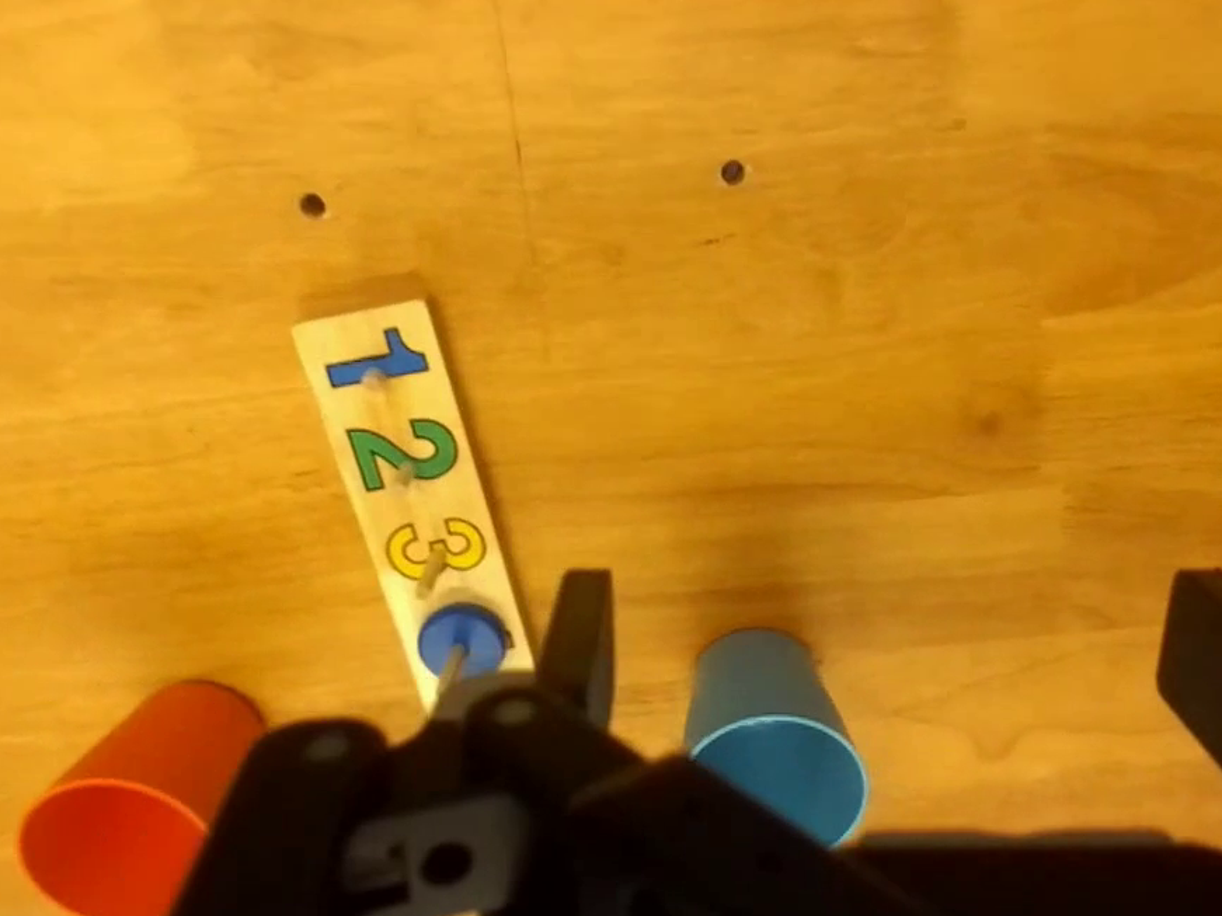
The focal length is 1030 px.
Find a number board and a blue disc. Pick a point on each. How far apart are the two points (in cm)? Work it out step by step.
Number board: at (375, 364), depth ≈ 40.8 cm
Blue disc: at (462, 626), depth ≈ 43.9 cm
Gap in the image plane ≈ 11.1 cm
Depth gap = 43.9 − 40.8 = 3.1 cm
Distance = √(gap in the image plane² + depth gap²) = √(11.1² + 3.1²) = 11.5 cm
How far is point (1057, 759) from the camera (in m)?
0.506
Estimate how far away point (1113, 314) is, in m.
0.418
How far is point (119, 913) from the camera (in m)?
0.425
